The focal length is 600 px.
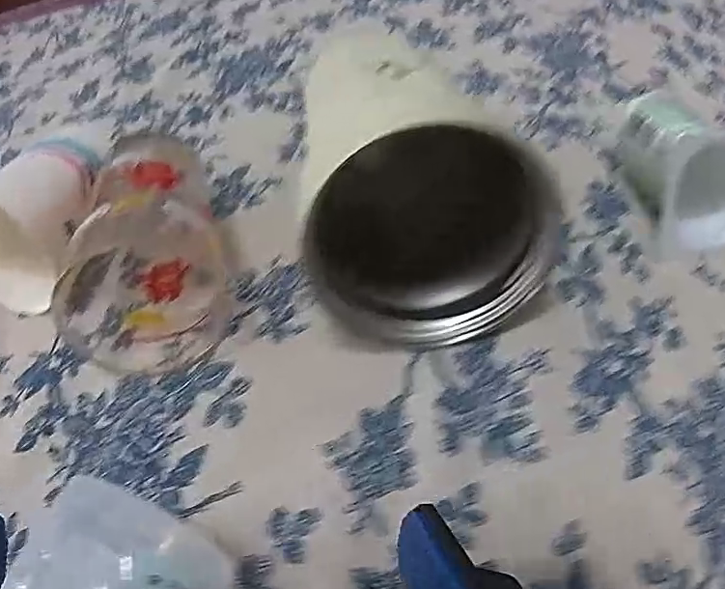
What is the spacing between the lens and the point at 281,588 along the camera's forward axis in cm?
16.5

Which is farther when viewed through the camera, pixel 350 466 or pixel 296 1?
pixel 296 1

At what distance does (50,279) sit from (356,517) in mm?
171

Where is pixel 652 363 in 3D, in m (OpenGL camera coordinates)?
(0.115, -0.023, -0.212)

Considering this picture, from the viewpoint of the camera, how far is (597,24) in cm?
42.7

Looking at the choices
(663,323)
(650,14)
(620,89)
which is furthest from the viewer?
(650,14)

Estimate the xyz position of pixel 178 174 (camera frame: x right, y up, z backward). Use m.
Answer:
(-0.074, 0.051, -0.235)

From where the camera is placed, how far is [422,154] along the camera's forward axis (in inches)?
8.30

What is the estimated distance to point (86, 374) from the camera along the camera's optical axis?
228 millimetres

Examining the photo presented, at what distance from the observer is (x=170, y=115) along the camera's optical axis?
37.0cm

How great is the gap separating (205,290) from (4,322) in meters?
0.111

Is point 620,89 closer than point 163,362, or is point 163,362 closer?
point 163,362

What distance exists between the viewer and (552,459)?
189 mm

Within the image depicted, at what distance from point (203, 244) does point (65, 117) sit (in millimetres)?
277

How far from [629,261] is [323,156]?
0.489ft

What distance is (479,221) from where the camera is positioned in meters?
0.231

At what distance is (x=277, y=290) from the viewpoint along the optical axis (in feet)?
0.824

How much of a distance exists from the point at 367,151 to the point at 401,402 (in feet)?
0.293

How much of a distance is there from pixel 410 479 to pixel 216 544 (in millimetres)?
67

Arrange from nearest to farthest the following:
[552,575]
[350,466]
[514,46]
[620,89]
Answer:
[552,575]
[350,466]
[620,89]
[514,46]

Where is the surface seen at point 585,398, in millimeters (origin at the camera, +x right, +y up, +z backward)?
(83, -35, -204)

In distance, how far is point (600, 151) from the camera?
1.000 feet

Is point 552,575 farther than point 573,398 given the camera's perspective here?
No
